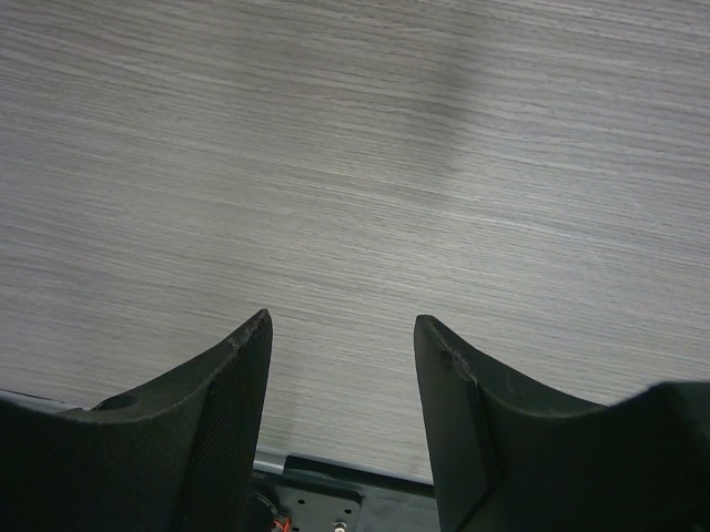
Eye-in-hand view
### L/R offset to the point at (322,504) from the tips, in mm? A rough figure will do. Tell me briefly.
Looks like 25 mm to the left.

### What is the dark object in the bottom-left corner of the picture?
It is one of the gripper's fingers.

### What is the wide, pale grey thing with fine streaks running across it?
A wood-grain tabletop or similar surface

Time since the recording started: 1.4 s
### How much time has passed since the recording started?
1.4 seconds

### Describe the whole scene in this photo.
A view from a gripper looks down on a mostly bare, greyish surface with a fine wood-grain pattern. Two dark gripper fingers reach in from the bottom corners. Between them, past the edge of the surface, part of some dark hardware is visible.

